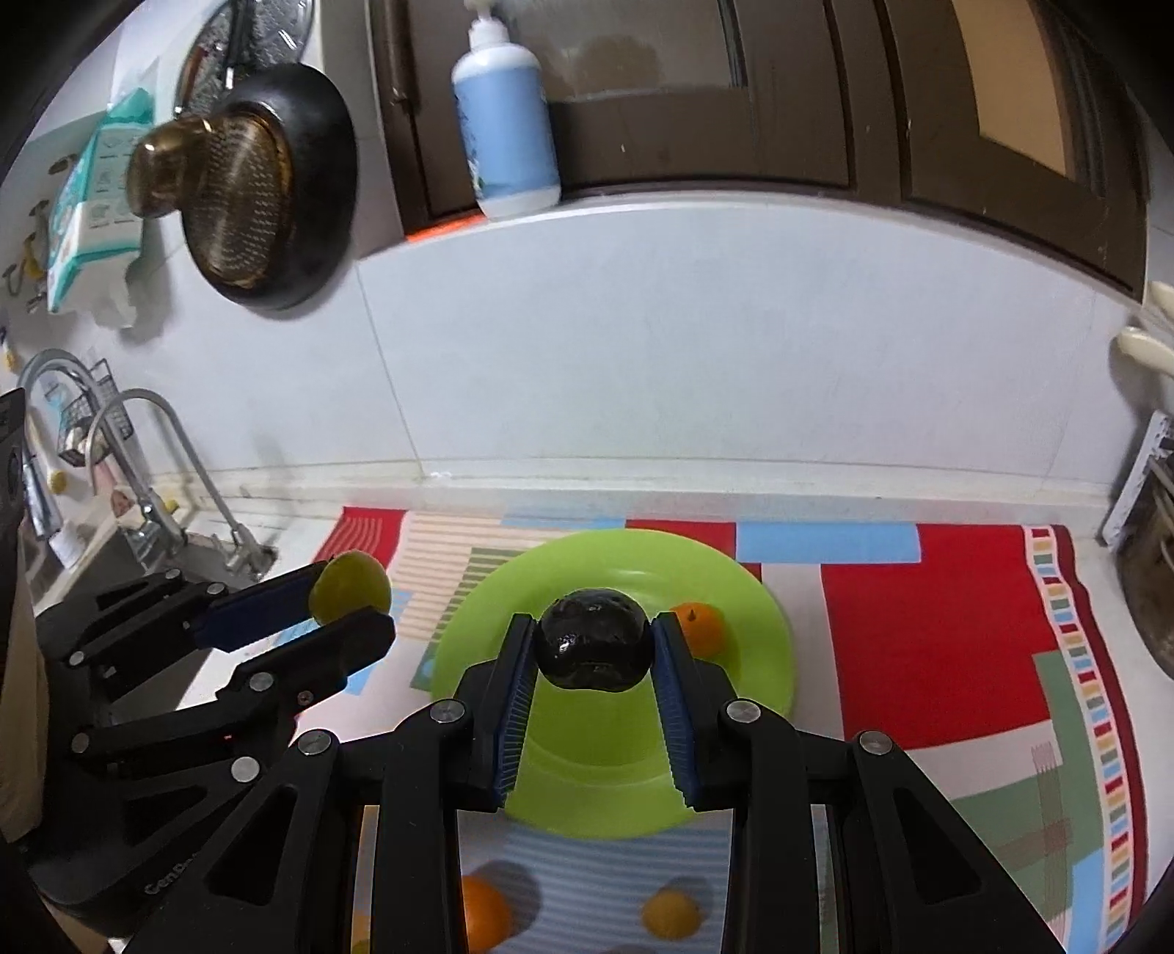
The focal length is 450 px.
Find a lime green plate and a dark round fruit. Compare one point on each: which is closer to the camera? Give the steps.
Lime green plate: pixel (593, 776), depth: about 21.0 cm
Dark round fruit: pixel (593, 634), depth: about 10.9 cm
Comparison: 10.9 < 21.0
Closer to the camera: dark round fruit
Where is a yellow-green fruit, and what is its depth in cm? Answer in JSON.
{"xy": [352, 581], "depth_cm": 13.3}
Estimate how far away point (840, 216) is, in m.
0.20
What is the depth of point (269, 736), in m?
0.07
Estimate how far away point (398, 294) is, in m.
0.29
